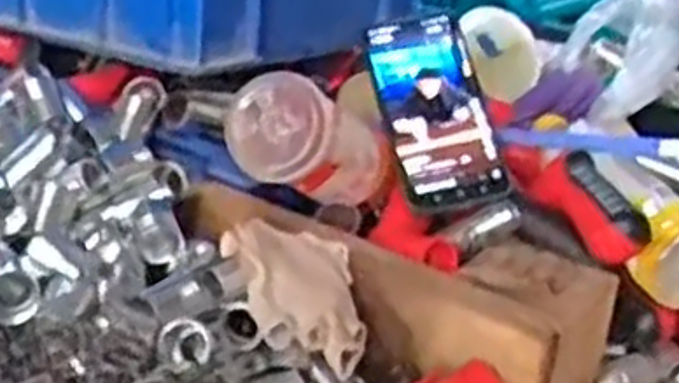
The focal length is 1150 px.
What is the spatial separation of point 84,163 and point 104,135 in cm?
7.7

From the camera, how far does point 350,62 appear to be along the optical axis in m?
0.934

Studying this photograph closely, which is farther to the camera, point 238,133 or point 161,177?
point 161,177

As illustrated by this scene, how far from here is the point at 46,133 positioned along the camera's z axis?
759 mm

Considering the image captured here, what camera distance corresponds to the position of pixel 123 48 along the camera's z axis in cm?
82.7

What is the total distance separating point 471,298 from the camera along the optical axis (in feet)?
2.335

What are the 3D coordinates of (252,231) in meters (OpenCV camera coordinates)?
(-0.054, 0.025, 0.725)

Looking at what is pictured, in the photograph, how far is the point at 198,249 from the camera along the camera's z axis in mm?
732

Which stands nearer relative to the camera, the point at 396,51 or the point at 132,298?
the point at 132,298

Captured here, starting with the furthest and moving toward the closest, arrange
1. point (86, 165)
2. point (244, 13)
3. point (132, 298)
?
point (244, 13), point (86, 165), point (132, 298)

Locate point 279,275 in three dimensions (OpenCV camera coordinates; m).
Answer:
(-0.037, 0.051, 0.702)

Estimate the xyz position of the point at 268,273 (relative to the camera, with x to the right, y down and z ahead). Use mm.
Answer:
(-43, 50, 702)

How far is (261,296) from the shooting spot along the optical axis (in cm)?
69.0

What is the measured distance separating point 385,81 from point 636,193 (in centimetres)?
19.2

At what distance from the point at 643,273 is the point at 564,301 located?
70mm

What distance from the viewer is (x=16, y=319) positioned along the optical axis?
0.621 m

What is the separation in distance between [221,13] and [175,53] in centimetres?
4.2

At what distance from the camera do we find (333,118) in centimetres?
70.4

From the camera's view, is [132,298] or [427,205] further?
[427,205]

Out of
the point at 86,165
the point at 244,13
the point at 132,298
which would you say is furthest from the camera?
the point at 244,13

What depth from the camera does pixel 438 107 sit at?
32.11 inches

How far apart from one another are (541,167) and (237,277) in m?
0.270

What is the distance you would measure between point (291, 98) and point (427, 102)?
15.2 cm
